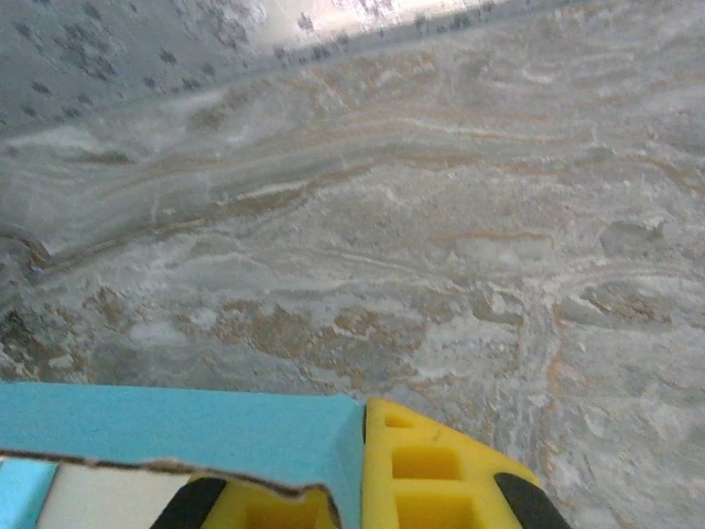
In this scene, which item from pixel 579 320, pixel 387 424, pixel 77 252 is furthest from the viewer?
pixel 77 252

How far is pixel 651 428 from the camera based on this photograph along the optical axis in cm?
19.0

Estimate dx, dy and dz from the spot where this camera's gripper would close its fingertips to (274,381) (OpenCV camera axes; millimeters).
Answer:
(-44, 27, 138)

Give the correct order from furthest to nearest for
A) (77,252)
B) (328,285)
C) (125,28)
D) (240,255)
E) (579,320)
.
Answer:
(125,28), (77,252), (240,255), (328,285), (579,320)

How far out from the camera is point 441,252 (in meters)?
0.245

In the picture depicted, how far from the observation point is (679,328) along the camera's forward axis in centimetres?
20.5

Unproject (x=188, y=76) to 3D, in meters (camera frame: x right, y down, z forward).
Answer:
(-0.137, -0.156, 0.354)

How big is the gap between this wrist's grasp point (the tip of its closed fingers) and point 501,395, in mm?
137

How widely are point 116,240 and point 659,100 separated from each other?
1.187 feet

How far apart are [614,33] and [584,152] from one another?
105 mm

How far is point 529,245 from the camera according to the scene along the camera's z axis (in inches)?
9.34

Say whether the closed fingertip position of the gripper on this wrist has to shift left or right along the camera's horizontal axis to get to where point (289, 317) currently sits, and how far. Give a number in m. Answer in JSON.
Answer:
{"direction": "left", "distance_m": 0.038}

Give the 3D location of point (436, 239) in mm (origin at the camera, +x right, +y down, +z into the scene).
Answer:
(48, -15, 249)

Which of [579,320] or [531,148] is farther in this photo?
[531,148]

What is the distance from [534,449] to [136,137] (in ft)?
1.122

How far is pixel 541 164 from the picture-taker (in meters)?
0.257

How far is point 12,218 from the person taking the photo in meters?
0.321

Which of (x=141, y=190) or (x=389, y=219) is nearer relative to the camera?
(x=389, y=219)

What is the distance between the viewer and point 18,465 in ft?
0.718

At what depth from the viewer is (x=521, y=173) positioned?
25.7 cm

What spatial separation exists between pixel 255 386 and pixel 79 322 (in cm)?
12.9

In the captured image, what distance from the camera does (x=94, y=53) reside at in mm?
335

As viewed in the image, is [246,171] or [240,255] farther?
[246,171]

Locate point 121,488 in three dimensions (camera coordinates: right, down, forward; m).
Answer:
(-0.121, 0.116, 0.221)

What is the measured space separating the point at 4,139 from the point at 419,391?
40.1cm

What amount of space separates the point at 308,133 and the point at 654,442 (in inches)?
10.34

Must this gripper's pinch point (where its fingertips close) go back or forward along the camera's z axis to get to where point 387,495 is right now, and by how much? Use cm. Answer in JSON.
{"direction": "back", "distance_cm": 3.4}
